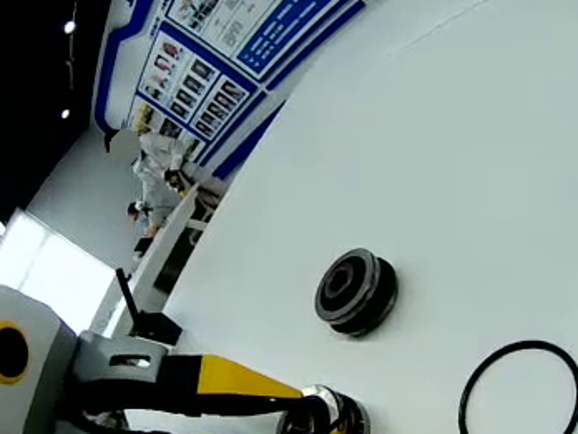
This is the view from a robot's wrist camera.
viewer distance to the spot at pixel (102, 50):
2993 millimetres
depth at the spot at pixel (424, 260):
160 millimetres
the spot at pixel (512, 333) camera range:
98 millimetres
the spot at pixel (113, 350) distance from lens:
160 millimetres
